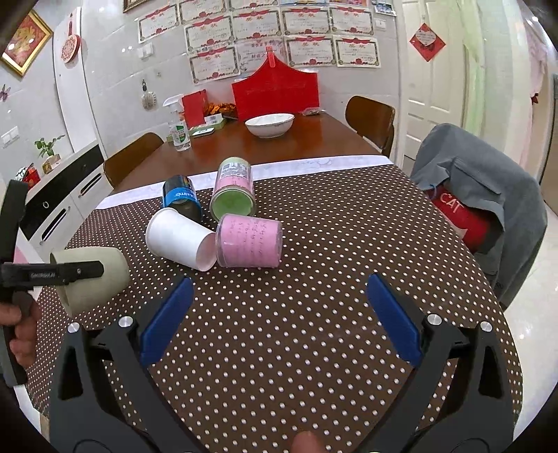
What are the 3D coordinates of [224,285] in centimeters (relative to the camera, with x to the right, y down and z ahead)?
(-6.9, 8.6, 25.0)

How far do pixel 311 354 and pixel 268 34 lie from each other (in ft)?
4.373

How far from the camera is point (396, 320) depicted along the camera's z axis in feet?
0.251

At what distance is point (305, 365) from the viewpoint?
0.164m

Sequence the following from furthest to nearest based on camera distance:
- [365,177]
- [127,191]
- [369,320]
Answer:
[127,191] > [365,177] > [369,320]

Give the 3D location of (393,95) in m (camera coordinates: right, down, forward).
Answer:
(0.733, -0.779, 1.095)

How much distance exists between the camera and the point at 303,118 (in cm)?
88.2

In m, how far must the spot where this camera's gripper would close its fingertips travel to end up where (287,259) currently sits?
0.146

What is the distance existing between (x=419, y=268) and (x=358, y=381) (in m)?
0.156

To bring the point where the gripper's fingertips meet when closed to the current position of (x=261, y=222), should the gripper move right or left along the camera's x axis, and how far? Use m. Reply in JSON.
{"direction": "left", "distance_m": 0.023}

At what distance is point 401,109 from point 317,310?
4.787 feet

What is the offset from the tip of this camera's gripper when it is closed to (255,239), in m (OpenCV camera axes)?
(-0.029, -0.010, 0.106)

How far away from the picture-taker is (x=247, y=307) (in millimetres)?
223

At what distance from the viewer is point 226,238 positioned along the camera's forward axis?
23.6 cm

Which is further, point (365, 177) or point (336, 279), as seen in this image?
point (365, 177)

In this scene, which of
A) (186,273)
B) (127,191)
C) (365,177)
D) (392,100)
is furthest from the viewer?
(392,100)

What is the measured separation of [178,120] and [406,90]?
135.7 centimetres

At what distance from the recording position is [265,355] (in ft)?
0.580

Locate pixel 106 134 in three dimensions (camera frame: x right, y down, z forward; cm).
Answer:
(-126.1, -58.9, 110.3)

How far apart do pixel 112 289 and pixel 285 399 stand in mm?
229

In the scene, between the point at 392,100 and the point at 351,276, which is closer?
the point at 351,276

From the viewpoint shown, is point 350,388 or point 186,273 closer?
point 350,388

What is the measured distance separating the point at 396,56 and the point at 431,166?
3.253 feet

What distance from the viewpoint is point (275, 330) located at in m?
0.198

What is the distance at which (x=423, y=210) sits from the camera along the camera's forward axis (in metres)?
0.308

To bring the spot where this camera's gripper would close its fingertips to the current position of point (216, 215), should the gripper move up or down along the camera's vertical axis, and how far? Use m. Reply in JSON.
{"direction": "up", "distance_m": 0.037}

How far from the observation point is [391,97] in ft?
3.633
